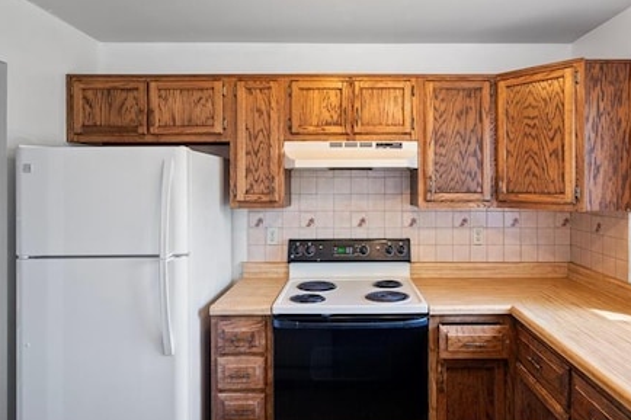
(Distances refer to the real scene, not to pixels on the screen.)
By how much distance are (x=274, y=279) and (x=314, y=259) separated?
11.2 inches

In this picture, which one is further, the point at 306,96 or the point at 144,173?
the point at 306,96

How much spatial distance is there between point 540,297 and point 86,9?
8.93ft

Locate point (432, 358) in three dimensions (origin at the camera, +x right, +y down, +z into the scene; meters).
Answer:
(0.59, 0.73, 2.20)

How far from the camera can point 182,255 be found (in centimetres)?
205

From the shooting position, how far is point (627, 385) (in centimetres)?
124

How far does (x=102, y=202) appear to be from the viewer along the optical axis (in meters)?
1.99

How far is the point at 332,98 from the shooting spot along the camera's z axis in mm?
2472

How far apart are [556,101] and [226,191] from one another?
6.15 ft

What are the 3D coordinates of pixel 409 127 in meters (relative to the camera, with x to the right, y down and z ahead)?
(0.54, -0.47, 2.44)

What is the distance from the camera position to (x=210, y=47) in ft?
9.01

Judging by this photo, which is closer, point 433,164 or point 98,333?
point 98,333

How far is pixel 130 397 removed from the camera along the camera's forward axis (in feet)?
6.67

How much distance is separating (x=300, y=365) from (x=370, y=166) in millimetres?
1076

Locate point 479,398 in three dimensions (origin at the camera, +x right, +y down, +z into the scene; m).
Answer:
(0.82, 0.94, 2.19)

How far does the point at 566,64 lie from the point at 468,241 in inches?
46.7

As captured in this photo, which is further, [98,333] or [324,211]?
[324,211]

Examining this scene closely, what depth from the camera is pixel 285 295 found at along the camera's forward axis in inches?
95.4

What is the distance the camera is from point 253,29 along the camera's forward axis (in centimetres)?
246

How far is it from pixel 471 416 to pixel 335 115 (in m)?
1.72

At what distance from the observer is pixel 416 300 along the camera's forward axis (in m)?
2.26
